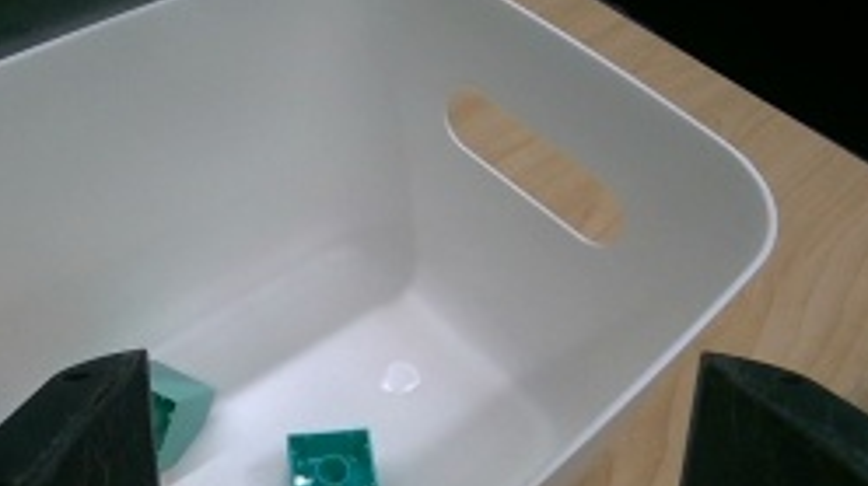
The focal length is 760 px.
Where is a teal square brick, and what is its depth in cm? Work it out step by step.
Position in the image: (334, 470)
Edge pixels: (291, 478), (374, 467)
Size in pixels = √((374 - 291)² + (478 - 467)²) = 84 px
Actual size ≈ 3.1 cm
Distance from the camera = focal length × actual size / size in pixels = 760 × 3.1 / 84 = 28.0 cm
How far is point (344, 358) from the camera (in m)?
0.336
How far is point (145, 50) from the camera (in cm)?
23.8
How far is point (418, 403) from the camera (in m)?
0.325
